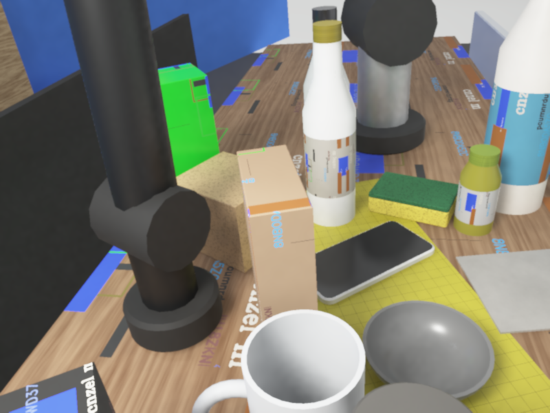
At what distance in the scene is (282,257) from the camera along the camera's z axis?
29.0 cm

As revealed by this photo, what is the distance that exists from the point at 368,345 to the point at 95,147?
0.779 meters

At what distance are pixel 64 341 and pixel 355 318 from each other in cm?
27.8

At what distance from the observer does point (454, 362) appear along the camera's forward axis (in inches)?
14.91

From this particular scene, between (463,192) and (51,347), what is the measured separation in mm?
454

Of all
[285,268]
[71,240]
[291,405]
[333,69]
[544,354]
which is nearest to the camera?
[291,405]

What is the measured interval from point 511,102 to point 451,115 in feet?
1.154

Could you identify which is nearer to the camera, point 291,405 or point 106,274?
point 291,405

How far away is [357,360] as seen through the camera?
27.4 centimetres

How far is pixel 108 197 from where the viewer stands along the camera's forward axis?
37.6 cm

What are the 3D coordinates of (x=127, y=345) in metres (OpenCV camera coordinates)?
(-0.138, 0.130, 0.431)

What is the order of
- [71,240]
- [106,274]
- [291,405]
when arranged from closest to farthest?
[291,405], [106,274], [71,240]

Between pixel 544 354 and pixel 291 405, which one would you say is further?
pixel 544 354

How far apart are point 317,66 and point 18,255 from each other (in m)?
0.584

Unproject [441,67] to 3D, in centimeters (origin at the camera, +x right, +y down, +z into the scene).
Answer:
(39.4, -32.9, 109.5)

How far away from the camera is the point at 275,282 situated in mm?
299

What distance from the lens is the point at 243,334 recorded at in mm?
431

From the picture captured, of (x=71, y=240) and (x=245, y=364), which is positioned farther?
(x=71, y=240)

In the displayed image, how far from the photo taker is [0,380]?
2.371ft

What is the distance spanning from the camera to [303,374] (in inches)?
12.69

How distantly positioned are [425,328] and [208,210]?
0.707 feet

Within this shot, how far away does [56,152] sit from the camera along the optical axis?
843 millimetres

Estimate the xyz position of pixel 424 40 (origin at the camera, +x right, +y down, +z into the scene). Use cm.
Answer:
(21.0, -23.3, 64.8)
